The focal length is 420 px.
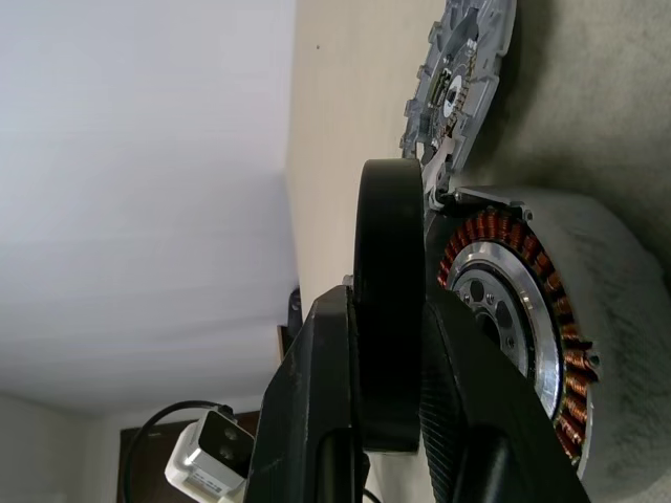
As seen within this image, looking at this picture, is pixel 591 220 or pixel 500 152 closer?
pixel 591 220

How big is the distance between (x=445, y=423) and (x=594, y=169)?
8.5 centimetres

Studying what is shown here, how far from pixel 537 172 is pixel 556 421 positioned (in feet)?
0.25

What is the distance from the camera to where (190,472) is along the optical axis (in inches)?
9.40

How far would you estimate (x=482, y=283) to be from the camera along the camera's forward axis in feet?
0.41

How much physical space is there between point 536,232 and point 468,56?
83 millimetres

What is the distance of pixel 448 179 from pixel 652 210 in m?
0.07

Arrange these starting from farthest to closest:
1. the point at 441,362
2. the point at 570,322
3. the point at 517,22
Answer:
the point at 517,22
the point at 570,322
the point at 441,362

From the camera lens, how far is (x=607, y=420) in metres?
0.09

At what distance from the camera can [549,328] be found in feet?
0.32

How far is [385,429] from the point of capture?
3.29 inches

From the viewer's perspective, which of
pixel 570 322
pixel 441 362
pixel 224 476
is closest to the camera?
pixel 441 362

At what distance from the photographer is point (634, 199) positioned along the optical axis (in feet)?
0.32

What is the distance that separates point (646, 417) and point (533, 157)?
0.08 metres

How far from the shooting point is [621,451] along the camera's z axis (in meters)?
0.09

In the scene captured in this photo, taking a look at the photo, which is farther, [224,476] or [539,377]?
[224,476]

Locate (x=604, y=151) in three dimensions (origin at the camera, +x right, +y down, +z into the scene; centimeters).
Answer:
(7.1, -2.6, 10.6)

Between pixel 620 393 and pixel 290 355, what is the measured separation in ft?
0.23

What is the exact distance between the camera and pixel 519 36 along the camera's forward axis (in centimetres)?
13.6

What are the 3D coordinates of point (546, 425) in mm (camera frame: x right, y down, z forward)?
(31, 25, 60)

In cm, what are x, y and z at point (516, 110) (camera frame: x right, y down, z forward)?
(6.3, -4.8, 14.0)

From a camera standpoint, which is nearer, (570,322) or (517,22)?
(570,322)

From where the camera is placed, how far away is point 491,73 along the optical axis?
130 mm
